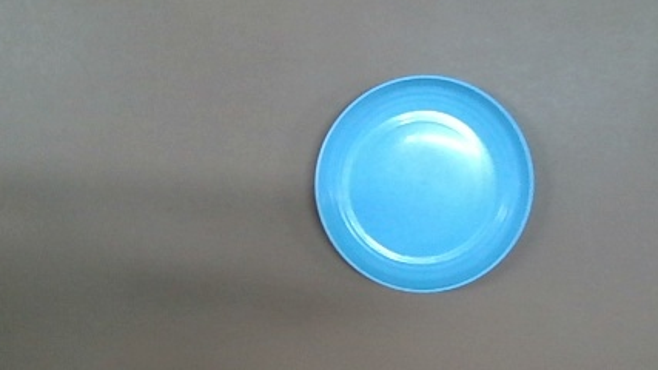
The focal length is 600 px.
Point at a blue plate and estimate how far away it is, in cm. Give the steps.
Position in the image: (426, 182)
Endpoints: (315, 184), (533, 184)
Span in pixels = 533 − 315 = 218 px
Actual span ≈ 19.8 cm
Depth = focal length × actual span ÷ span in pixels = 600 × 19.8 ÷ 218 = 54.5 cm
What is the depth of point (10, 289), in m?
0.607
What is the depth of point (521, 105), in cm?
54.5
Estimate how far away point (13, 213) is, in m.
0.591
